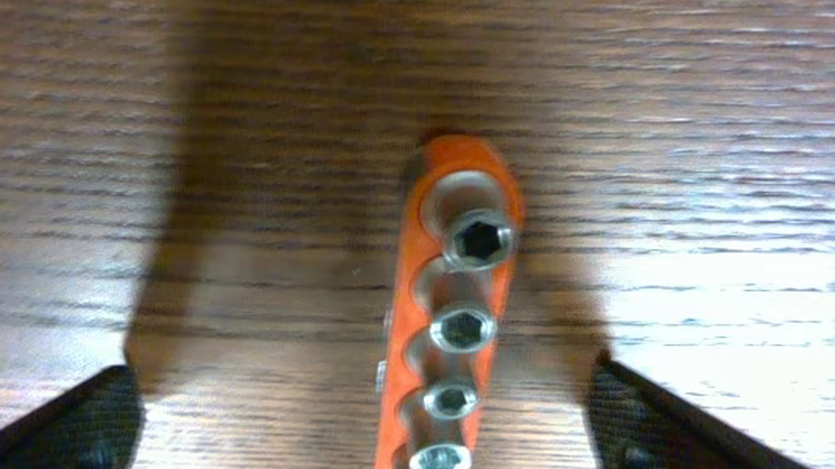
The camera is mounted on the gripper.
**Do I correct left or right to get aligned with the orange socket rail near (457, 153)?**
right

